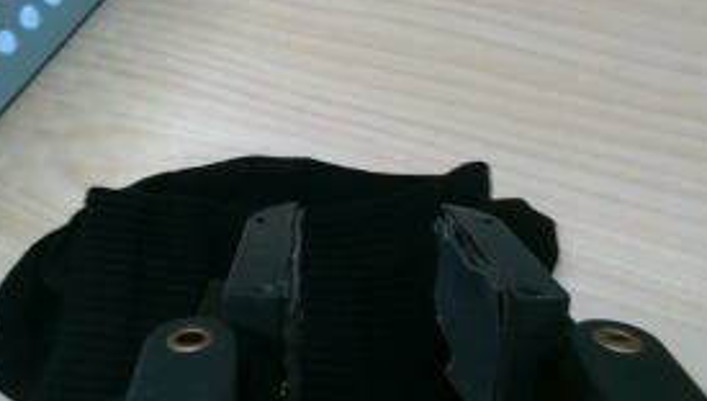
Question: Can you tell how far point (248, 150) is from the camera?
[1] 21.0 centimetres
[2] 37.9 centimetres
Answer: 1

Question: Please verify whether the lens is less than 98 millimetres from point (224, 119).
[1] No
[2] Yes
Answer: 1

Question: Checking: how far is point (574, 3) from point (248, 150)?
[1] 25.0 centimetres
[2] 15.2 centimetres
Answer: 2

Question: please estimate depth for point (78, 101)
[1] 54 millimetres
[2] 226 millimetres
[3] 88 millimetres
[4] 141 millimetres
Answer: 2

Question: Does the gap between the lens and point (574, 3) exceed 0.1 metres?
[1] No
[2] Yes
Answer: 2

